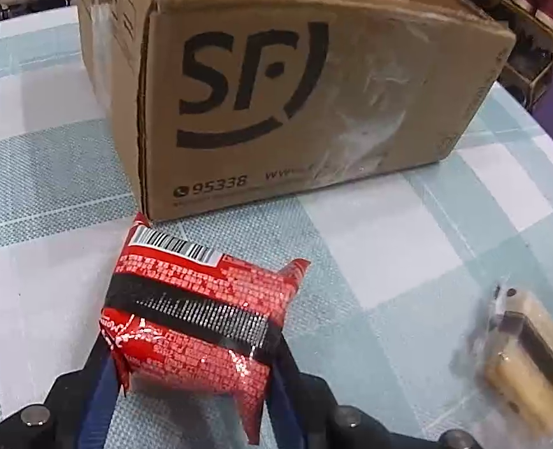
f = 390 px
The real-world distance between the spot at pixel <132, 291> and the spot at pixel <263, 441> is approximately 8.9 centimeters.
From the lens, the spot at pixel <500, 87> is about 47.6 centimeters away.
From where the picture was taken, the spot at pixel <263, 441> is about 14.4 centimeters away.
